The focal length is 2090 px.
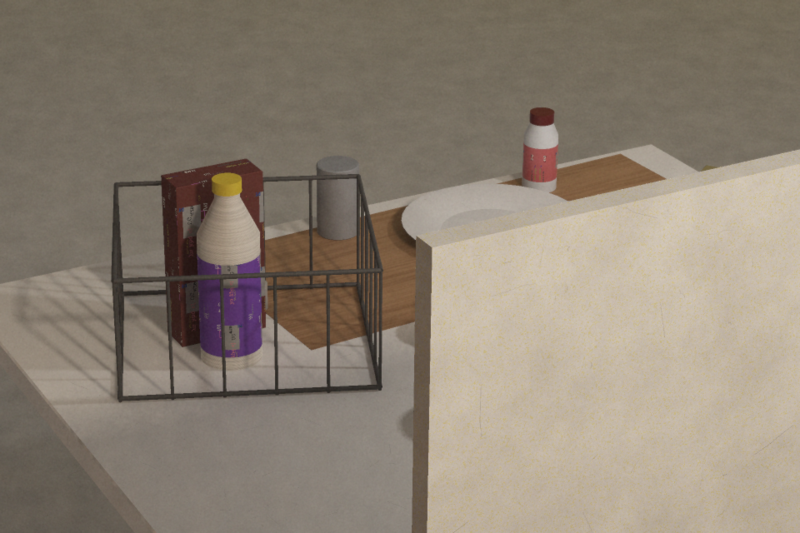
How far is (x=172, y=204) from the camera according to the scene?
2143mm

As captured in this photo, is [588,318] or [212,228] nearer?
[588,318]

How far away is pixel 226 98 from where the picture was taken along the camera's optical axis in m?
4.637

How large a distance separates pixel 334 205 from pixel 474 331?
113.3cm

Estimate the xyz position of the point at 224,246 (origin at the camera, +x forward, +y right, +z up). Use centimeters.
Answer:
(209.8, -17.6, 2.1)

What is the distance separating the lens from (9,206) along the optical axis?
409.8 centimetres

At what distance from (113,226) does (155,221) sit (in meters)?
1.901

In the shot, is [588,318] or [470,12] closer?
[588,318]

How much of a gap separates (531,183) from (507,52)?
94.09 inches

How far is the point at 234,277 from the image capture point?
205.0 centimetres

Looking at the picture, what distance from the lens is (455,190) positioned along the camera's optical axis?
2546mm

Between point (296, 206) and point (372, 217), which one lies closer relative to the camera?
point (372, 217)

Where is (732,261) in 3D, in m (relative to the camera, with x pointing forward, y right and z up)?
(1.396, 0.222, 0.003)

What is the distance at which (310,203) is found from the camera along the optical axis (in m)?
2.286

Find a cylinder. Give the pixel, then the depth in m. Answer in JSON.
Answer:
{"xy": [337, 198], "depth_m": 2.426}

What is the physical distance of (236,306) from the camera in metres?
2.128

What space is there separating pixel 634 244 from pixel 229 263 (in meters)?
0.826

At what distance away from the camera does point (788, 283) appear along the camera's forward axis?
143.0 centimetres
